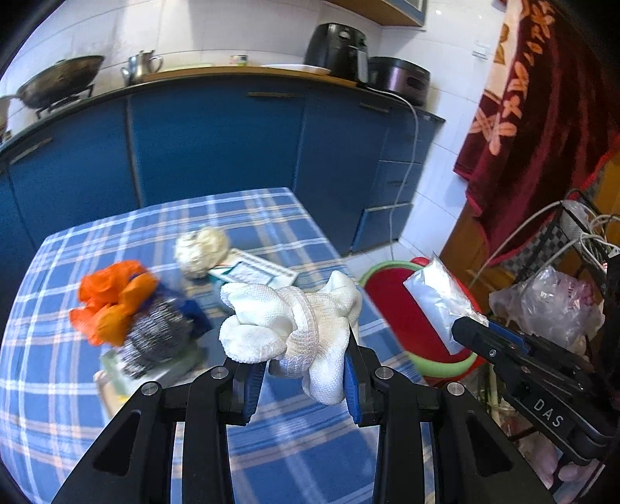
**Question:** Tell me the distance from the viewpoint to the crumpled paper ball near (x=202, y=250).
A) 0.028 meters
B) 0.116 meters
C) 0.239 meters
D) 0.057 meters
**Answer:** C

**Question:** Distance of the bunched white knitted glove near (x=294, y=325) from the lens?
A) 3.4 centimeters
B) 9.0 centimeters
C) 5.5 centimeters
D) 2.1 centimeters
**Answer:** B

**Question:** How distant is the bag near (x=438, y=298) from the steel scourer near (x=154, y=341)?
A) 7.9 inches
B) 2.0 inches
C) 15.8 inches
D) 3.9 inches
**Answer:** A

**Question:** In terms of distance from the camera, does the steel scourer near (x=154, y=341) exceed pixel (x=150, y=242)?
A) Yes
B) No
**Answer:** B

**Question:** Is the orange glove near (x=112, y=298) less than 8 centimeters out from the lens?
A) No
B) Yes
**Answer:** A

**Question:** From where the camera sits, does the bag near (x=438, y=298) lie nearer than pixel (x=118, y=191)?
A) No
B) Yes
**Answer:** B

